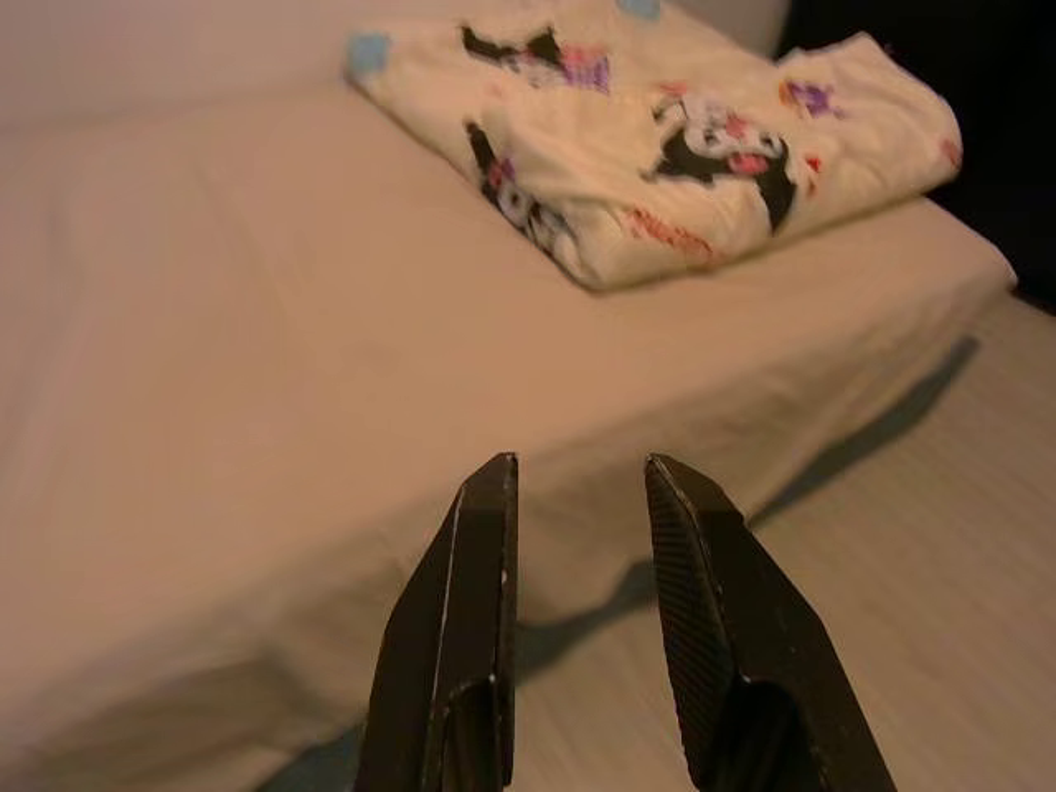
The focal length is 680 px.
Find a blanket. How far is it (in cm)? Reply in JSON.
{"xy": [647, 149], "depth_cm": 81.3}
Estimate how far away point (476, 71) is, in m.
1.02
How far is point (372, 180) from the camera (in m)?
0.86
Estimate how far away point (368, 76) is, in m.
1.05
